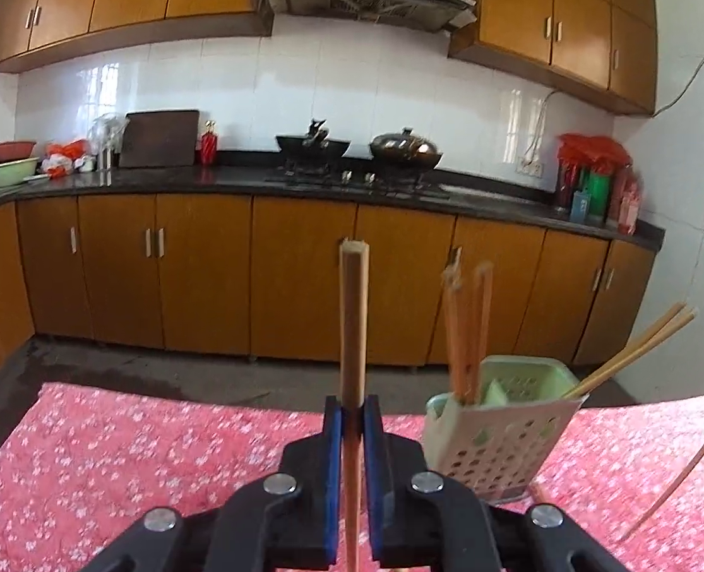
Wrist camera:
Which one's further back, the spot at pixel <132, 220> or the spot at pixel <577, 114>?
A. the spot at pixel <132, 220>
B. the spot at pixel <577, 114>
B

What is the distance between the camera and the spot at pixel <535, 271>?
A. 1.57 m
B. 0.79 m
A

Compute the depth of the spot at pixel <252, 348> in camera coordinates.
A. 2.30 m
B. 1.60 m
B

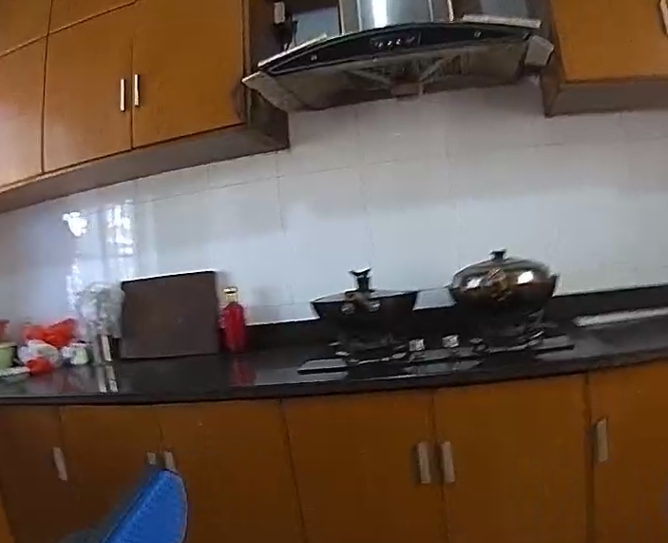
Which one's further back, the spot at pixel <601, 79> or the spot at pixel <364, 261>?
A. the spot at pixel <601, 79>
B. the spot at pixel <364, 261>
B

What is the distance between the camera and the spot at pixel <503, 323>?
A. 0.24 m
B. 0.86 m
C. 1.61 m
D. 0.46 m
C

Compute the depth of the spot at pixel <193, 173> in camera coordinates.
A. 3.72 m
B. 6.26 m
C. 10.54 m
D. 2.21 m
D

